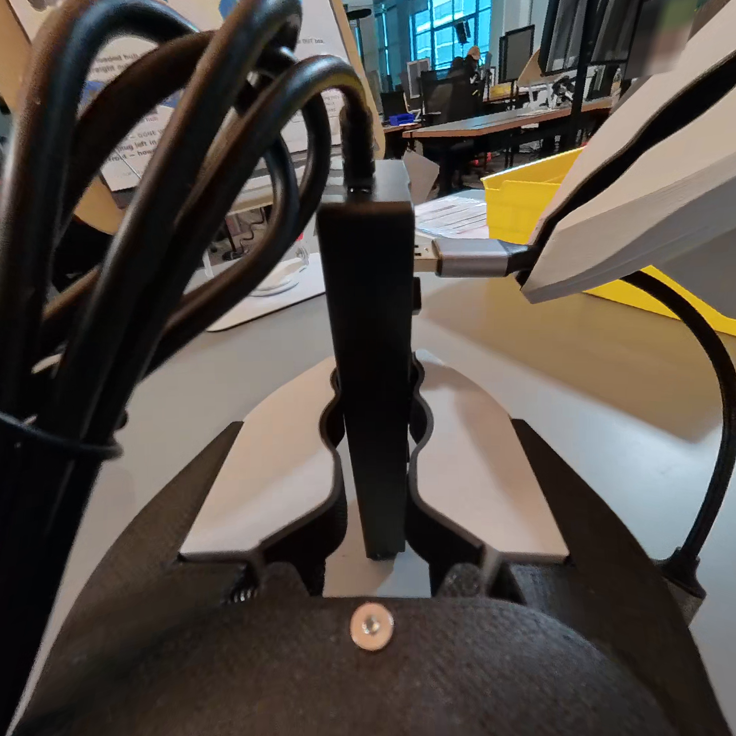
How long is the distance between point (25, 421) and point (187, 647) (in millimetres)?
38

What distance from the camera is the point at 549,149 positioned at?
108.74 inches

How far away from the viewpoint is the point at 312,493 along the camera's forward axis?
0.241 ft

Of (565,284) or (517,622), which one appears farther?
(565,284)

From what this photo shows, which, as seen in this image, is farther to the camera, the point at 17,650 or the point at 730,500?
the point at 730,500

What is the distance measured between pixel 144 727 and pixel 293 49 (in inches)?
4.09

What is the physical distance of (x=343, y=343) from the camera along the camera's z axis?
3.72 inches

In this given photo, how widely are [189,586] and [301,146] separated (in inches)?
16.97

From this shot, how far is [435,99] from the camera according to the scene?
3112 millimetres

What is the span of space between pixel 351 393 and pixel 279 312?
36.7 cm

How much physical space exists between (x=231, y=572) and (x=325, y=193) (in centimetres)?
7.5

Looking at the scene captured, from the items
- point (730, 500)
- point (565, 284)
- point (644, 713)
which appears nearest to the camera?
point (644, 713)

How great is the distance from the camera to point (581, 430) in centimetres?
23.0

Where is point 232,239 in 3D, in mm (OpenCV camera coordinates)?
(-563, -534, 1538)

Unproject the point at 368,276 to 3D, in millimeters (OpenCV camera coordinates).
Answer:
(0, -20, 82)

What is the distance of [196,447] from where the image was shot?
27.4cm

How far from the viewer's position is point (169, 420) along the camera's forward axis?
0.307m

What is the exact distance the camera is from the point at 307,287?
0.494m

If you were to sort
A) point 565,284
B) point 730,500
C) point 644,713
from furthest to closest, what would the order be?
point 730,500
point 565,284
point 644,713

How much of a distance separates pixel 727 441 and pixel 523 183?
32.7cm

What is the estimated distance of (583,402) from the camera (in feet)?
0.821

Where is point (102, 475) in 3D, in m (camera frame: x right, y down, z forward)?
(-0.194, 0.079, 0.264)
